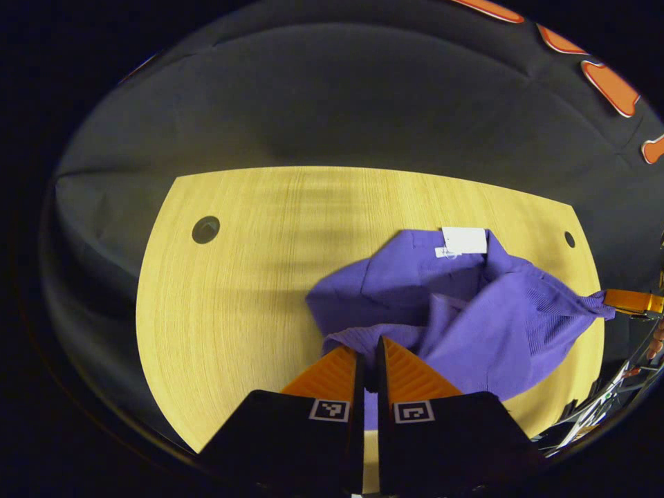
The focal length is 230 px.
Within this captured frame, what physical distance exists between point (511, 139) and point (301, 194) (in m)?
0.373

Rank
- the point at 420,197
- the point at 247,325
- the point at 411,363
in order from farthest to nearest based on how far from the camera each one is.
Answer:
the point at 420,197 → the point at 247,325 → the point at 411,363

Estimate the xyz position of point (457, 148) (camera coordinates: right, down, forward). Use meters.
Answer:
(0.188, -0.184, 0.273)

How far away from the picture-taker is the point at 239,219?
378mm

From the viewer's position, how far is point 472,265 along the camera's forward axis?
31.0cm

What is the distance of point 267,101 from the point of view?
205 mm

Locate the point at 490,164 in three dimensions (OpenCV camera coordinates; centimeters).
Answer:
(27.3, -17.8, 29.3)

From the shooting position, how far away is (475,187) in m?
0.391

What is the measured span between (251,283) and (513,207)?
566mm

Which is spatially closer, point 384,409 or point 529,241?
point 384,409

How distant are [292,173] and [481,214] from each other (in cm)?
38.4

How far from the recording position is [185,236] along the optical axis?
37.1 cm

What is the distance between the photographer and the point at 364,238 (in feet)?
1.144

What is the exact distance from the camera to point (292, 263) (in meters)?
0.339

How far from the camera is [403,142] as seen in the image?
0.925ft

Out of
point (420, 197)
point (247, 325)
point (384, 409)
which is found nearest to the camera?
point (384, 409)

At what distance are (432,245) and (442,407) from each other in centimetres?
30.8

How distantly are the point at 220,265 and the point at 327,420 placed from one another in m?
0.347

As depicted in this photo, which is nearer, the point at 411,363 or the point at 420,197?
the point at 411,363

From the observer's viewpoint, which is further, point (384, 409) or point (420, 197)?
point (420, 197)

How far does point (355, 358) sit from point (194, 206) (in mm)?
451

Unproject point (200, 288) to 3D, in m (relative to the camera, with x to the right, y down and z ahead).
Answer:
(-0.229, 0.072, 0.328)

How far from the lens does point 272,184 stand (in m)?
0.401
